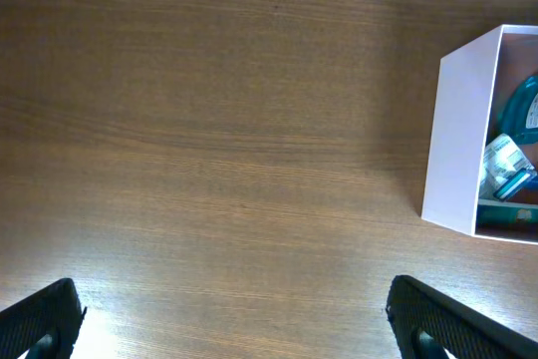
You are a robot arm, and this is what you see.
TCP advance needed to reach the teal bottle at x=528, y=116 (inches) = 10.2
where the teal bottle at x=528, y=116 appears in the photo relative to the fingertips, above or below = above
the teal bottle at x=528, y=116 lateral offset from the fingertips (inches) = 11.9 right
